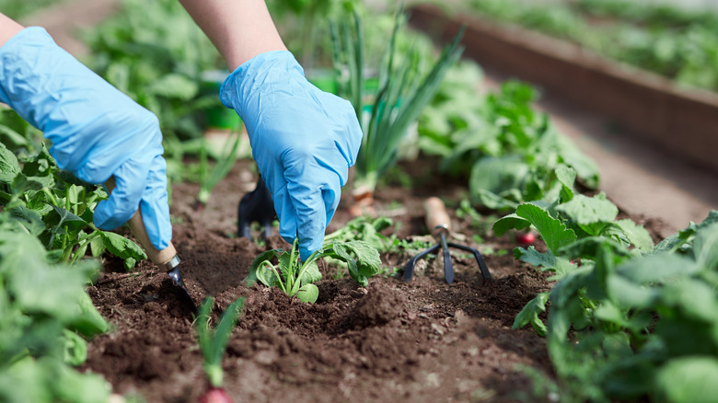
Find the distance between the black plastic tool part seen at (446, 260) and the camera.
(1) 124.0 centimetres
(2) 23.4 centimetres
(3) 40.8 centimetres
(4) 71.1 centimetres
(4)
Tell me how far into the scene the hand cultivator seen at (442, 235) sits, measured from the camera.
(1) 207.9 centimetres
(2) 124.8 centimetres
(3) 74.9 centimetres
(4) 346.4 centimetres
(3)
is the onion plant seen at (388, 96) nearer to camera compared to the garden trowel seen at (152, 252)
(1) Yes
(2) No
(2)
Identify whichever of pixel (210, 18) and pixel (305, 320) lies farther from the camera.
(1) pixel (210, 18)
(2) pixel (305, 320)
(1)
Estimate the camera's range to the green sprout in soil seen at (309, 270).
(1) 65.6 centimetres
(2) 23.4 centimetres
(3) 14.0 centimetres
(4) 39.2 centimetres
(1)
If I'm looking through this camera, how far away is pixel (696, 131)?
(1) 273.6 centimetres
(2) 185.3 centimetres
(3) 125.4 centimetres
(3)
